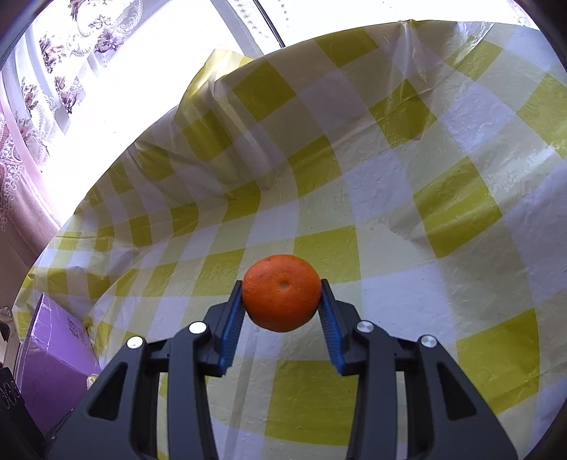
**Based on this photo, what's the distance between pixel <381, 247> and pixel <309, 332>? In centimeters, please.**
~8.2 centimeters

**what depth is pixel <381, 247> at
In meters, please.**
~0.155 meters

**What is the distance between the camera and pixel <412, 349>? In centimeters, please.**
~6.6 centimeters

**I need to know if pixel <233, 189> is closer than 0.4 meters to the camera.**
Yes

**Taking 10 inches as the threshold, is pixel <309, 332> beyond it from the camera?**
No

